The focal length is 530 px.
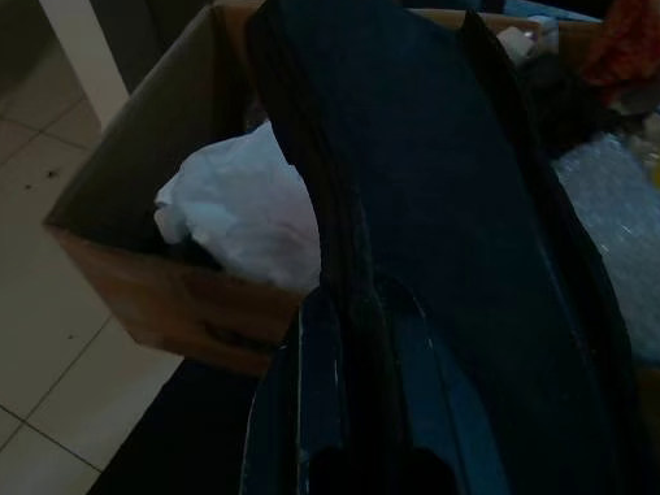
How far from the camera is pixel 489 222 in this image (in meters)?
0.122

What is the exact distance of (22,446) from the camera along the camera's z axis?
32.78 inches

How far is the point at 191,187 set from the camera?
0.954ft

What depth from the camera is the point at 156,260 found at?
0.316m

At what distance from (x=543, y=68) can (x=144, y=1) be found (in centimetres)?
79.7

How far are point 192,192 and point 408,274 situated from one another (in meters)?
0.210

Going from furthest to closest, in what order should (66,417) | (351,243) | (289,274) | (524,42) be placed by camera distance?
(66,417), (524,42), (289,274), (351,243)

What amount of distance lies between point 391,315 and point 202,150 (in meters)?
0.245

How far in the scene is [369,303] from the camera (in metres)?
0.087

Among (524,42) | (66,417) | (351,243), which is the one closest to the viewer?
(351,243)

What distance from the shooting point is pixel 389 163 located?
11.8cm

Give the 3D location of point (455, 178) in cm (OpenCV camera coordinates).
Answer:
(2.9, -1.6, 12.4)

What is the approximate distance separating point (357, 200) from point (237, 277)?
0.200 meters

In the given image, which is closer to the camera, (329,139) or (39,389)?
(329,139)

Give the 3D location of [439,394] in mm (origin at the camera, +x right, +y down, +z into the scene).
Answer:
(15, 20, 73)

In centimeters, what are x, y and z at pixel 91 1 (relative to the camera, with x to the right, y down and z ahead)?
(-40.6, -41.8, 86.4)

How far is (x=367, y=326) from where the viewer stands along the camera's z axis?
84mm

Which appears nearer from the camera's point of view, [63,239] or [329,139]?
[329,139]

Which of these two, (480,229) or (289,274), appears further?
(289,274)

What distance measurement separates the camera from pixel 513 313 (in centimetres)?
11.2

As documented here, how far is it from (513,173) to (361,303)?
0.064 m

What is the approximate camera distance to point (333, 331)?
0.273ft

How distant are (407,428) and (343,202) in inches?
2.00
